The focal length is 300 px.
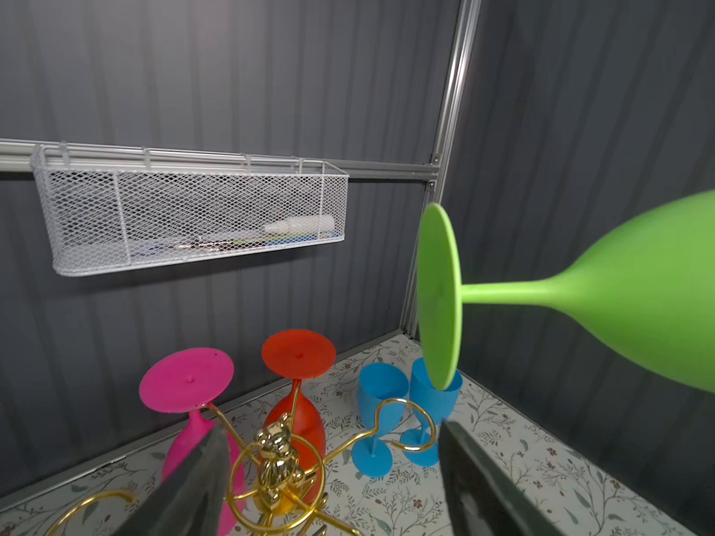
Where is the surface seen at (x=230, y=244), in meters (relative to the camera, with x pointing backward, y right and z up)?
(-0.420, -0.184, 0.031)

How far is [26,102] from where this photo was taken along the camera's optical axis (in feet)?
1.036

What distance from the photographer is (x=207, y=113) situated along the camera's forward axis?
438 mm

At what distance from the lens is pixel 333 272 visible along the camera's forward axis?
0.721 metres

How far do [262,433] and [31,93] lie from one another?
0.443 m

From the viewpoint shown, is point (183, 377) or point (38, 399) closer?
point (183, 377)

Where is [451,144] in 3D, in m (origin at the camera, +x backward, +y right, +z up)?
(-0.797, 0.238, 0.296)

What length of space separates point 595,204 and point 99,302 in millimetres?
867

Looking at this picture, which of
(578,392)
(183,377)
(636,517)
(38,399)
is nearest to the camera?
(183,377)

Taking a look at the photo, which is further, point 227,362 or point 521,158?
point 521,158

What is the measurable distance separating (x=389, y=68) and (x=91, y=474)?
0.873 m

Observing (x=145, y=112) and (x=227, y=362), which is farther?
(x=145, y=112)

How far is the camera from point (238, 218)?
420mm

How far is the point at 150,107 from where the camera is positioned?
39.1 centimetres

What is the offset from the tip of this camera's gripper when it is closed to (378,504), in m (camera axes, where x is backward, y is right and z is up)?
(-0.389, 0.040, -0.302)

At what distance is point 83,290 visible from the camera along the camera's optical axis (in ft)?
1.335

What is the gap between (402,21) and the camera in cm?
61.5

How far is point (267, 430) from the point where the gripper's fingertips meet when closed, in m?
0.123

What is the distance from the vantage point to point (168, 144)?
42.0cm

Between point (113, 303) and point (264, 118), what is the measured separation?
370mm

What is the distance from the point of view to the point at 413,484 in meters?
0.521

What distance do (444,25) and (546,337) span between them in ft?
2.270

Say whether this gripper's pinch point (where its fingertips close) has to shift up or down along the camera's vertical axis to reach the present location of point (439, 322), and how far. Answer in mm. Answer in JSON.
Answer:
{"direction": "up", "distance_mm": 31}

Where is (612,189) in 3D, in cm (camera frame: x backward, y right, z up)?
(-58.0, 45.6, 13.2)

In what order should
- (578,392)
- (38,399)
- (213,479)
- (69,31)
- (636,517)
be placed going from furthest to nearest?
(578,392)
(636,517)
(38,399)
(69,31)
(213,479)

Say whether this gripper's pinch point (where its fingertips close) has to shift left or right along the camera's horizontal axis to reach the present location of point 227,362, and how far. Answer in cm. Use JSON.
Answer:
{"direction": "left", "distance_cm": 11.7}

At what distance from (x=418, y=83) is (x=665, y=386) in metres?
0.720
